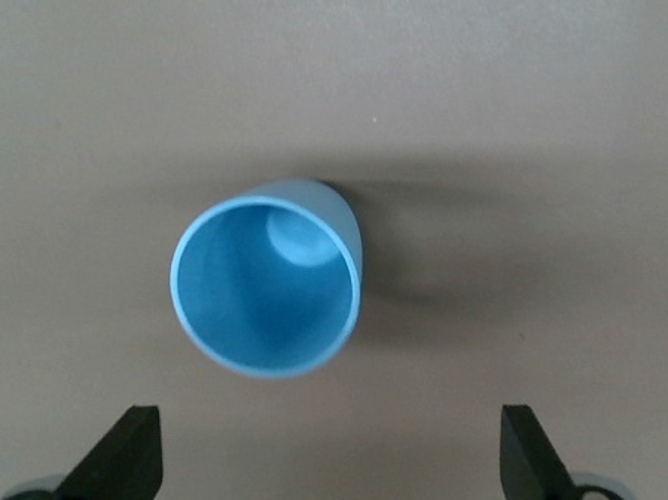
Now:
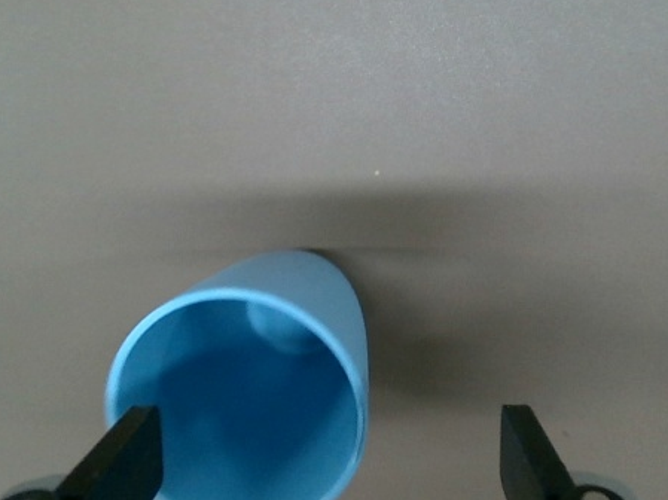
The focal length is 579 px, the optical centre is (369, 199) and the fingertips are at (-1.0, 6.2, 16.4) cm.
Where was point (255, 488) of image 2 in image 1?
[271, 348]
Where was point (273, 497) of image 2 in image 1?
[284, 354]
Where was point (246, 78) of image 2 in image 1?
[268, 38]
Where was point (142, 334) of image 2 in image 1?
[192, 235]
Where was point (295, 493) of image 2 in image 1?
[301, 351]
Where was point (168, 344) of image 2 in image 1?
[211, 247]
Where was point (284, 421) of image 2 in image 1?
[294, 310]
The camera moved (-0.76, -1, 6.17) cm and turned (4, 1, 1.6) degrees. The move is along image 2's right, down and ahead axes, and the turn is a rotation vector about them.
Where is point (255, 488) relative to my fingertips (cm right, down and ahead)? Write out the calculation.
In image 1: (271, 348)
Lens distortion: small
Without the rotation = (271, 348) rotated by (-4, -1, -1.6) degrees = (263, 395)
Shift in y = 395 - 488 = -93 px
Pixels from centre = 395 - 199 = 196 px
Depth = (focal length · move down - pixels from centre · move ahead) / shift = (579 · (-1) - 196 · 6.17) / (-93) = (-579 - 1209.32) / (-93) = -1788.32 / (-93) = 19.2 cm
Right of the camera = (x - centre x) · depth / focal length = (255 - 369) · 19.2 / 579 = -3.8 cm
Down from the camera = (y - centre y) · depth / focal length = (488 - 199) · 19.2 / 579 = 9.6 cm
Offset = (right, down, depth) - fingertips = (-3.8, 9.6, 19.2) - (-1.0, 6.2, 16.4) = (-2.8, 3.4, 2.8) cm
Between the fingers? no
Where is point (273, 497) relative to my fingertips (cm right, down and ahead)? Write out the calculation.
In image 1: (284, 354)
Lens distortion: small
Without the rotation = (284, 354) rotated by (-4, -1, -1.6) degrees = (277, 401)
Shift in y = 401 - 497 = -96 px
Pixels from centre = 401 - 199 = 202 px
Depth = (focal length · move down - pixels from centre · move ahead) / shift = (579 · (-1) - 202 · 6.17) / (-96) = (-579 - 1246.34) / (-96) = -1825.34 / (-96) = 19.0 cm
Right of the camera = (x - centre x) · depth / focal length = (273 - 369) · 19.0 / 579 = -3.2 cm
Down from the camera = (y - centre y) · depth / focal length = (497 - 199) · 19.0 / 579 = 9.8 cm
Offset = (right, down, depth) - fingertips = (-3.2, 9.8, 19.0) - (-1.0, 6.2, 16.4) = (-2.2, 3.6, 2.6) cm
Between the fingers? no
